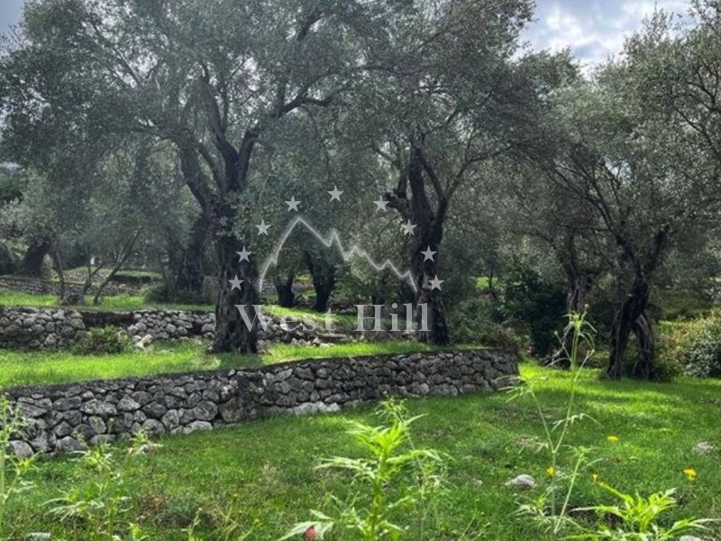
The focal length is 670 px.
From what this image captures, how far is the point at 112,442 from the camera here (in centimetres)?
816

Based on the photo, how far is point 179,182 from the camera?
17.7 meters

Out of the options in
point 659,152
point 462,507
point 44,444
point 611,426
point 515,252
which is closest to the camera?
point 462,507

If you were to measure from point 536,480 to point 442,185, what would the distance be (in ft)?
43.7

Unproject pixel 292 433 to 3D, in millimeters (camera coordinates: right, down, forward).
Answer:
(-922, 2197, 8971)

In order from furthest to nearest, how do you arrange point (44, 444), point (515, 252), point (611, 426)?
point (515, 252)
point (611, 426)
point (44, 444)

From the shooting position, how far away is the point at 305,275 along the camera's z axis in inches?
1383

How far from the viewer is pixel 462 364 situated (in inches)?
533

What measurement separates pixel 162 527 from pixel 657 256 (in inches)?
562

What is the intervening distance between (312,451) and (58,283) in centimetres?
2732

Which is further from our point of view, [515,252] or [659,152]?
[515,252]

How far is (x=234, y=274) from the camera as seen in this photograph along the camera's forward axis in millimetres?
14646

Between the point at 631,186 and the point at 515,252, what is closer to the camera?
the point at 631,186

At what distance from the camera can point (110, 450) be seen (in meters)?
6.18

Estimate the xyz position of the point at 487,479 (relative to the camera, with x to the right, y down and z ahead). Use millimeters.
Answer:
(1305, 2156, 6942)

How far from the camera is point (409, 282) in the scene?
73.1 feet

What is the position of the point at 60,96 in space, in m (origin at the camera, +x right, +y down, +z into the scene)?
(-5.84, -3.40, 12.76)

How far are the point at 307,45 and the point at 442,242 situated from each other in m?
10.4

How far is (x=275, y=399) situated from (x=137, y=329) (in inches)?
335

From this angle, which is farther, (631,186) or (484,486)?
(631,186)

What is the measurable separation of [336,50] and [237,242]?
4531 mm

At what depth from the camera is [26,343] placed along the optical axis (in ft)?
52.4

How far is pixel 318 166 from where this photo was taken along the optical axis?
43.0 ft
